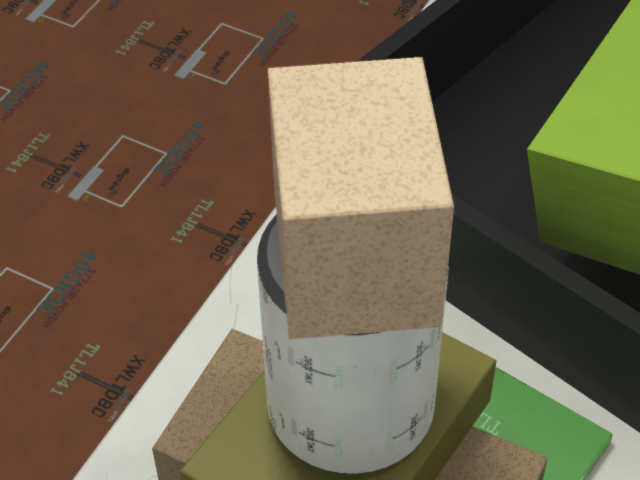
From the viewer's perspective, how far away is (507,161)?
83.6 centimetres

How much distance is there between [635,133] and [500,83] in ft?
0.687

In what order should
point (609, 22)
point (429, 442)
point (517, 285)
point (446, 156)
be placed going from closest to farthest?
point (429, 442)
point (517, 285)
point (446, 156)
point (609, 22)

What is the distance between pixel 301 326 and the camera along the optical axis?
1.570ft

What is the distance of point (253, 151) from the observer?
183.4cm

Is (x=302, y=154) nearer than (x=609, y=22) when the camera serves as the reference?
Yes

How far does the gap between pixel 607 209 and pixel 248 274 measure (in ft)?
0.705

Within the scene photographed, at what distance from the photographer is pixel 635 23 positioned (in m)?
0.736

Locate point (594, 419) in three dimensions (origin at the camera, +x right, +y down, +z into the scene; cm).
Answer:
(14.7, 9.6, 71.8)

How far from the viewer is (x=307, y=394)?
20.89 inches

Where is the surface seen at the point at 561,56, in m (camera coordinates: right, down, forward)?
(0.162, -0.123, 0.897)

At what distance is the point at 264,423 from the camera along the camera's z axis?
0.591 metres

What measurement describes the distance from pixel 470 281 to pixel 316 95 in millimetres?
293

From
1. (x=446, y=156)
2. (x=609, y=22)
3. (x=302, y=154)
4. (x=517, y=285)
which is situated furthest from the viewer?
(x=609, y=22)

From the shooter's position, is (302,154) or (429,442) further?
(429,442)

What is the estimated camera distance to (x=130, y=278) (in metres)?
1.694

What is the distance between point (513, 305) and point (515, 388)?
0.045 meters

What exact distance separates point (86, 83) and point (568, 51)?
1146 mm

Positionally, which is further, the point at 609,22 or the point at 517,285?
the point at 609,22

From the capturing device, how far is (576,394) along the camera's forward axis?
72.8 cm

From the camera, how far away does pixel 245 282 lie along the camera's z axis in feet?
2.559

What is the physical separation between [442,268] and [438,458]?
0.164 meters

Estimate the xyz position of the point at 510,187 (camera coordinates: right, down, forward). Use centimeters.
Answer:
(11.7, -3.2, 82.2)
